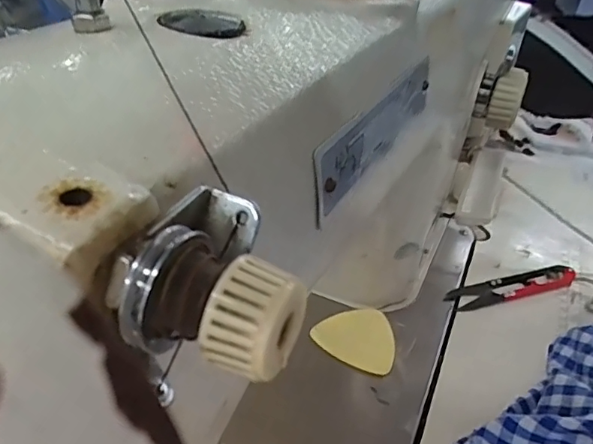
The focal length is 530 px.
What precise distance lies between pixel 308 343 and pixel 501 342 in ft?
0.455

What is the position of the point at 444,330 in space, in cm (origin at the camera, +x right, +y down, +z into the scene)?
(10.3, 7.6, 36.9)

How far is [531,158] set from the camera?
1.904 ft

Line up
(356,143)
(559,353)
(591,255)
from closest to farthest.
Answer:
(356,143) → (559,353) → (591,255)

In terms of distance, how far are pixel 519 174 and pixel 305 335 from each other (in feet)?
1.080

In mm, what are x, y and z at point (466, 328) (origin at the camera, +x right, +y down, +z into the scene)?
(120, 75, 373)

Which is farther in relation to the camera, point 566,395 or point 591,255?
point 591,255

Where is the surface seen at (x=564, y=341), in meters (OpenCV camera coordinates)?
(0.149, 0.067, 0.295)

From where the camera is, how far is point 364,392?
12.47 inches

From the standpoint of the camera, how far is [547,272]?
41.0cm

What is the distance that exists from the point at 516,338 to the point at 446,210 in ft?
0.515

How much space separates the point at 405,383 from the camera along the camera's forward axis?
0.322 metres

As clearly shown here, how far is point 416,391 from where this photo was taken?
318mm

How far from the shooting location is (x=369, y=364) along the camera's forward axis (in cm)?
32.9

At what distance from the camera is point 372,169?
6.61 inches

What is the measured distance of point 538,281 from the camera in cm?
40.4

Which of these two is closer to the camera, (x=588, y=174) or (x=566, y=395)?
(x=566, y=395)

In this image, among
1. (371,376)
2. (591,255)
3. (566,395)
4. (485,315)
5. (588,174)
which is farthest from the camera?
(588,174)

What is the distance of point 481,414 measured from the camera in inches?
13.21

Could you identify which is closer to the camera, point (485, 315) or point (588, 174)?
point (485, 315)

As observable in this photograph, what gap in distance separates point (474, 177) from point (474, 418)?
168mm

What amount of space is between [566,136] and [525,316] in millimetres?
324

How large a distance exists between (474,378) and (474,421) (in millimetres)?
28
